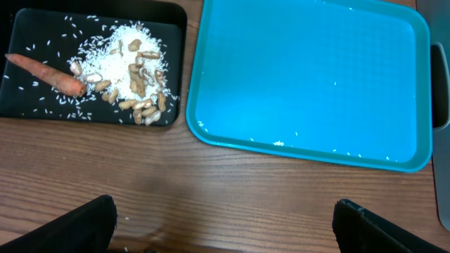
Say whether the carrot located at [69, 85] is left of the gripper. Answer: yes
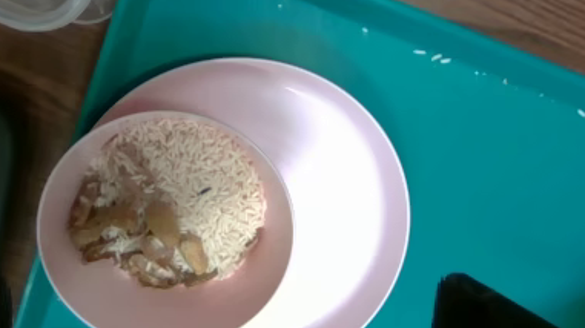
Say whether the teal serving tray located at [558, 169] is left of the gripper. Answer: no
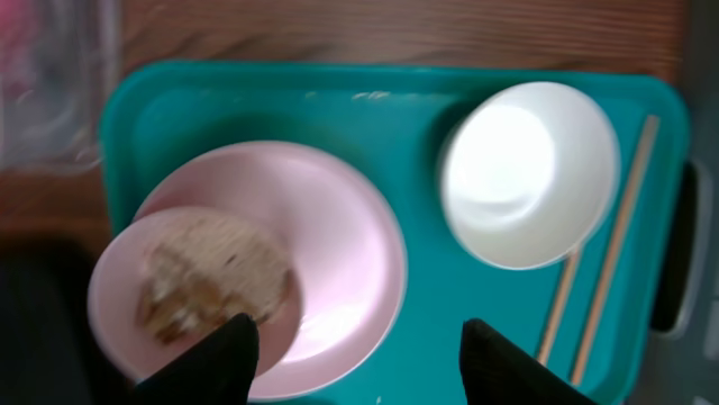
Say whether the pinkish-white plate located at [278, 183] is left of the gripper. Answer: yes
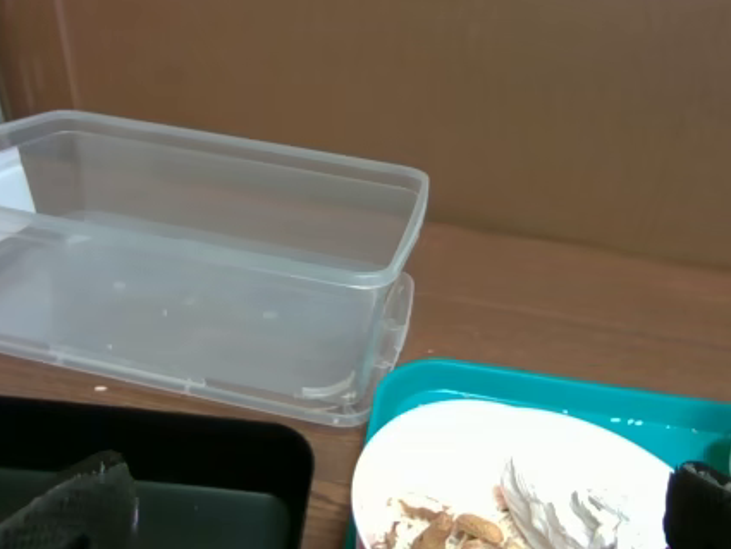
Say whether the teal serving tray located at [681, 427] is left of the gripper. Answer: no
